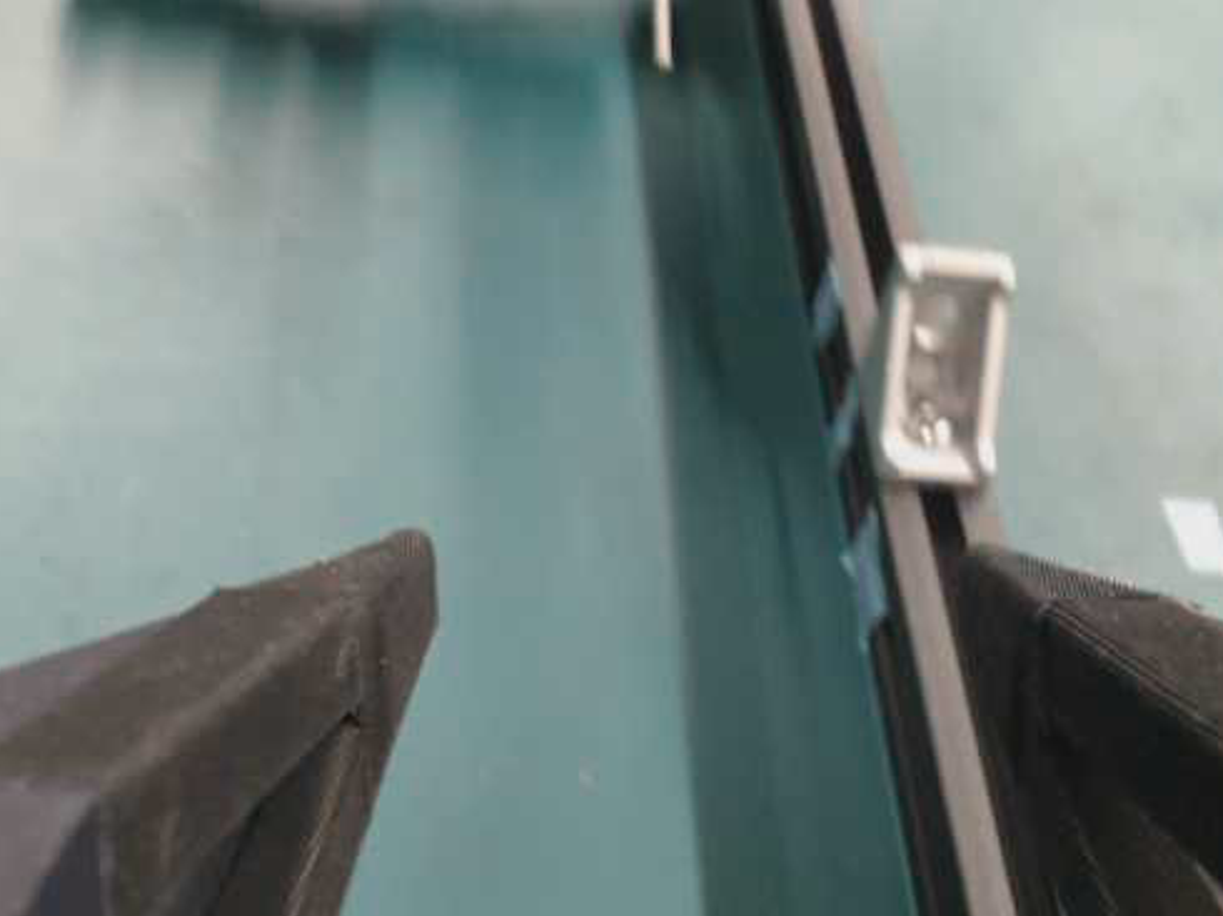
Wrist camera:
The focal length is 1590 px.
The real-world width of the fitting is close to 2 cm.
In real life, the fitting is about 4 cm long.
